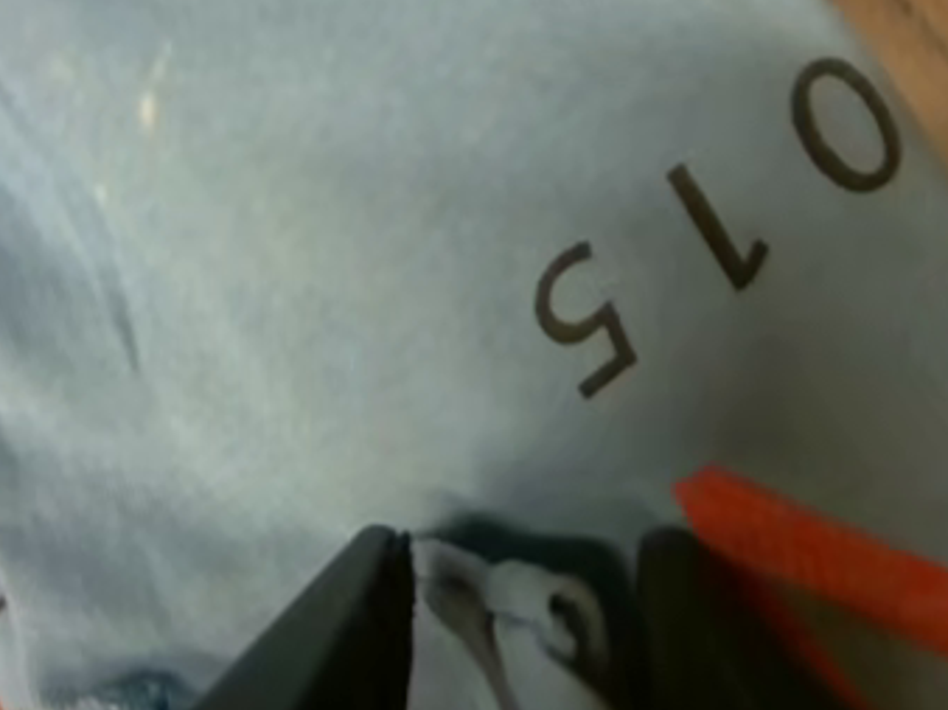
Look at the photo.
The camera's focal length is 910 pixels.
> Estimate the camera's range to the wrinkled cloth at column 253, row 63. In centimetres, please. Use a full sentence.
The wrinkled cloth at column 253, row 63 appears at a camera distance of 11.0 centimeters.
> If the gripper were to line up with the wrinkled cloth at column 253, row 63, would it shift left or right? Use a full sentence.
To reach the wrinkled cloth at column 253, row 63, the hand has to go left.
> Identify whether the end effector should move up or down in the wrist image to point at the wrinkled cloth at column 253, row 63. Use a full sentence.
In the wrist camera image, pointing straight at the wrinkled cloth at column 253, row 63 requires the gripper to move up.
